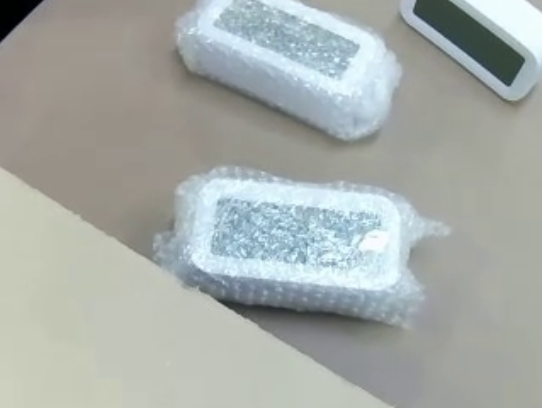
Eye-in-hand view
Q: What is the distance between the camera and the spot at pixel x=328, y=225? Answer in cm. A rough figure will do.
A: roughly 43 centimetres
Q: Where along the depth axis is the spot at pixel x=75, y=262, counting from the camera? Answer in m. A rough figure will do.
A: roughly 0.34 metres
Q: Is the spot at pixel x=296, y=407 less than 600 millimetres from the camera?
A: yes
